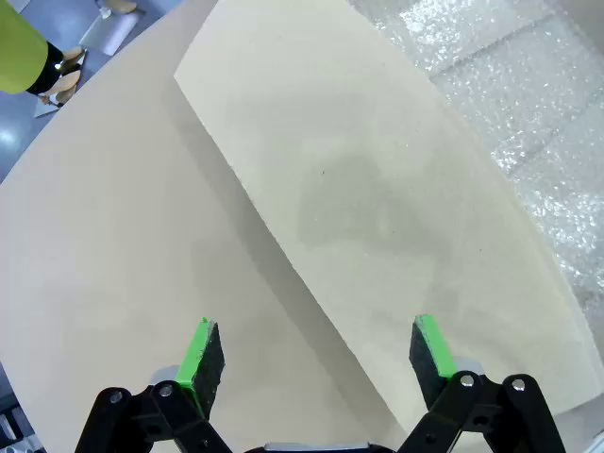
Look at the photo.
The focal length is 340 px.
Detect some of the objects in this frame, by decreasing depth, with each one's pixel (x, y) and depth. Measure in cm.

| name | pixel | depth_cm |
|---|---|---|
| clear bubble wrap | [521, 74] | 22.5 |
| white foam board | [390, 209] | 16.9 |

